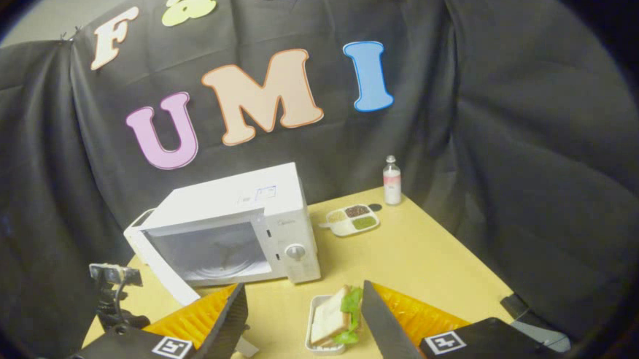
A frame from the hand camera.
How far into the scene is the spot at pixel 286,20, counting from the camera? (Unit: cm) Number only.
63.9
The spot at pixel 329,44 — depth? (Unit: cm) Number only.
69.6
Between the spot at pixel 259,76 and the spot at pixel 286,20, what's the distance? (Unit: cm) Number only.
26.9
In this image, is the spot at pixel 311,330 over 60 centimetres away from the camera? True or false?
false
